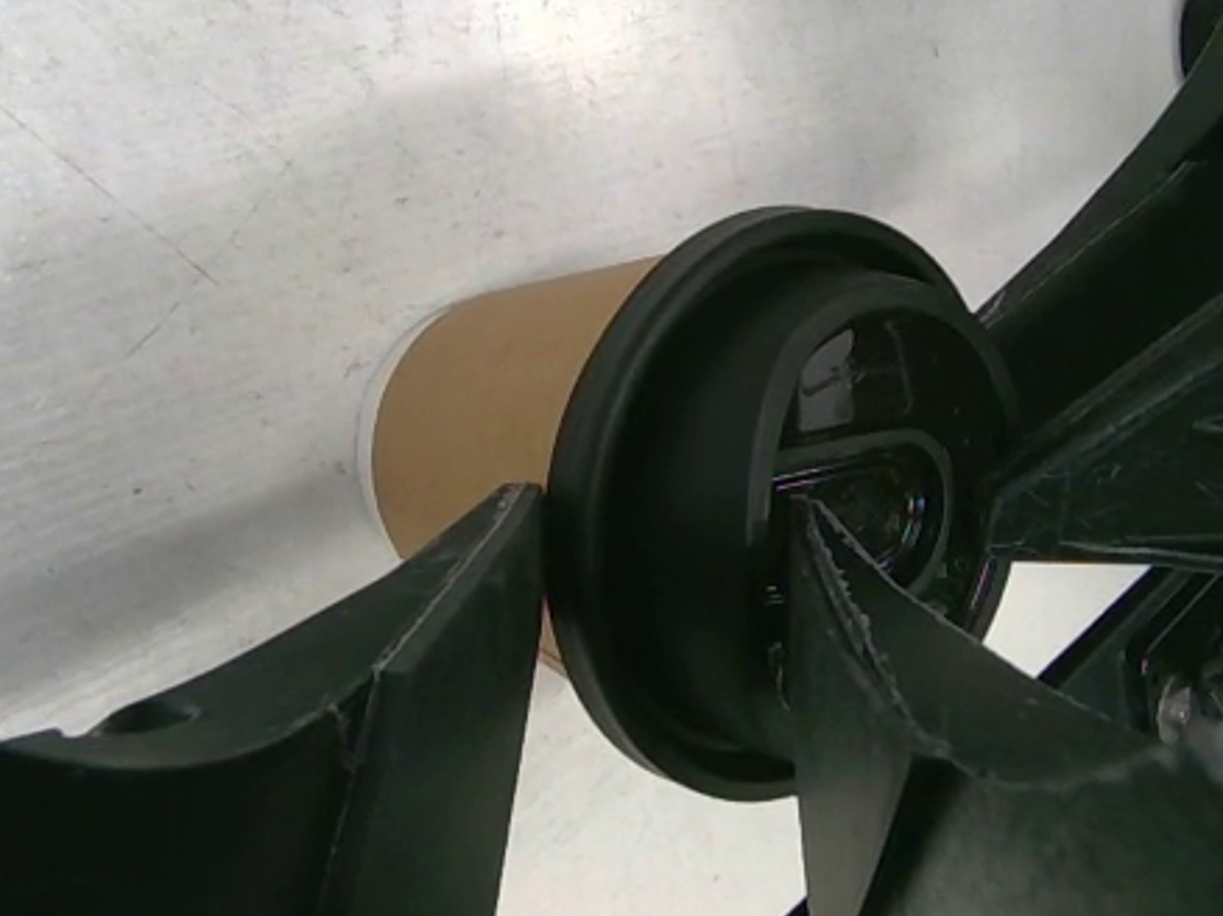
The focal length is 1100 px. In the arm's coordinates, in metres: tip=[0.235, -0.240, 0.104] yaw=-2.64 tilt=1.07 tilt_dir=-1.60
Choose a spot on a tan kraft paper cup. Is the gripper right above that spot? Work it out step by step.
Tan kraft paper cup: pixel (467, 409)
Going straight down, the gripper lands at: (658, 518)
Error right in the image ≈ -0.001 m
Error up in the image ≈ 0.013 m
Image right, in the arm's axes = (cos(yaw), sin(yaw)) = (cos(-2.64), sin(-2.64)) = (-0.877, -0.481)
Image up, in the arm's axes = (-sin(yaw), cos(yaw)) = (0.481, -0.877)
Move = error right × image right + error up × image up = -0.001 × (-0.877, -0.481) + 0.013 × (0.481, -0.877) = (0.007, -0.011) m
Goal = tip + move = (0.235, -0.240) + (0.007, -0.011) = (0.242, -0.251) m
Distance to move = √(0.007² + (-0.011)²) = 0.013 m
Lined up (within 0.02 m)? 0.013 < 0.02, so yes
